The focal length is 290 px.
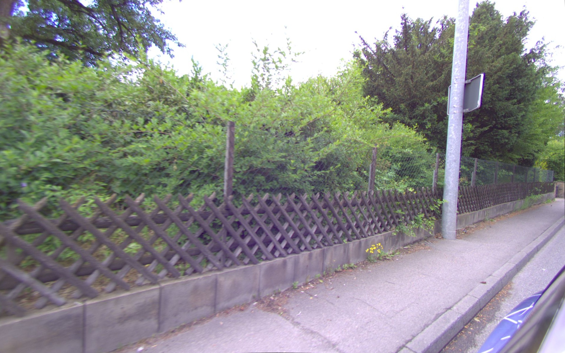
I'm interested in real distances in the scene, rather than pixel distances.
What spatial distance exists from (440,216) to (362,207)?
9.98 feet

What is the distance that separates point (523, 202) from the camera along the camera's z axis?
11.8m

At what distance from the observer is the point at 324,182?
4.73 metres

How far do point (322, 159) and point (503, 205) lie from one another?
8.55 m

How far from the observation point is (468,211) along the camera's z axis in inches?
291

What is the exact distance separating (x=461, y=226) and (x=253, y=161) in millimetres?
6011

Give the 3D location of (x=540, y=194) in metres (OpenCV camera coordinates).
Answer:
(12.65, 0.99, 14.14)

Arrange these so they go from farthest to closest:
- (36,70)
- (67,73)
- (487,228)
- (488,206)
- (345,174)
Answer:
(488,206)
(487,228)
(345,174)
(36,70)
(67,73)

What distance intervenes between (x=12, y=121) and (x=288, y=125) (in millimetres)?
2783

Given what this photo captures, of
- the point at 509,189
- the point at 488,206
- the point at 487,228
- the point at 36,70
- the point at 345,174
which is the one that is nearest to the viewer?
the point at 36,70

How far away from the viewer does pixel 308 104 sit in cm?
381

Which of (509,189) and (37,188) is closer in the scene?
(37,188)

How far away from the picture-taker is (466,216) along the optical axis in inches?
282

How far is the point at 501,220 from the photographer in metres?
8.43

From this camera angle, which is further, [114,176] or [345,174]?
[345,174]

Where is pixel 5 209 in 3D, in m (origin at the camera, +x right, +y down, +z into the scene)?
(-2.16, 0.27, 2.31)

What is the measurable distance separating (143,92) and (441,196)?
237 inches

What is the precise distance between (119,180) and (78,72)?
1114mm

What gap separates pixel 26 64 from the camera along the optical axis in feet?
10.5

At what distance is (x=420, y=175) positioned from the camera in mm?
6612

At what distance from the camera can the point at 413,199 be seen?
223 inches

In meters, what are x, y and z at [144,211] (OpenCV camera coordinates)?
(-1.42, 0.39, 3.08)

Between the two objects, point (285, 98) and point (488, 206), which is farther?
point (488, 206)
